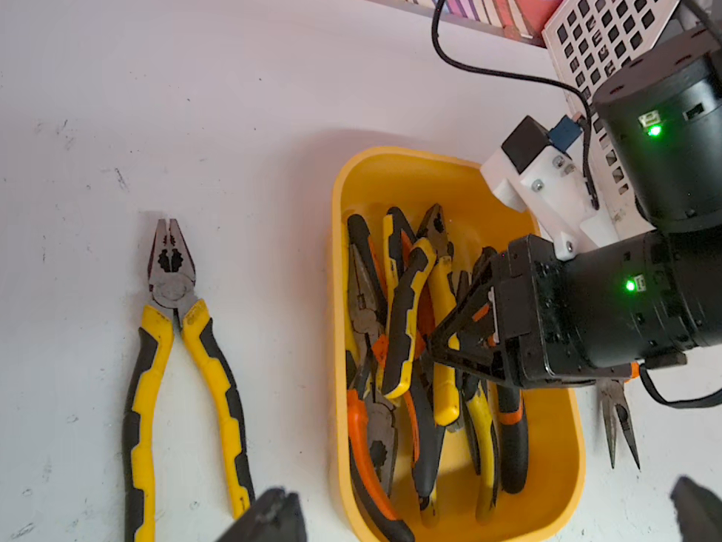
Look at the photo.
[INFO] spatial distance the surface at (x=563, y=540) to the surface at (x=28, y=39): 49 centimetres
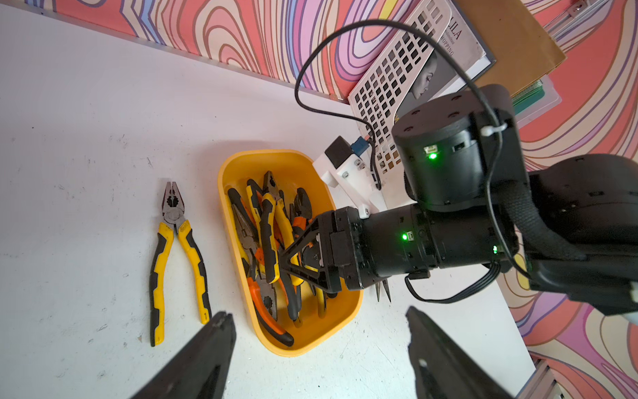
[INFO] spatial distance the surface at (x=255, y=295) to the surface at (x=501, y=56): 51 centimetres
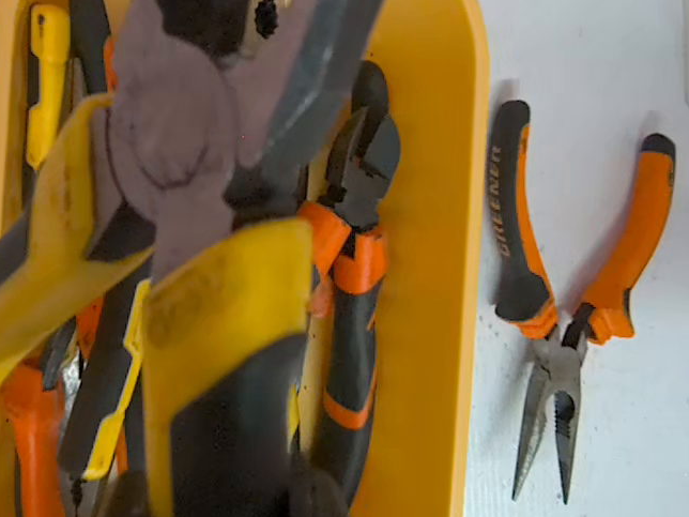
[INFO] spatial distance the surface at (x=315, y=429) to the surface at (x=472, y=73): 15 centimetres
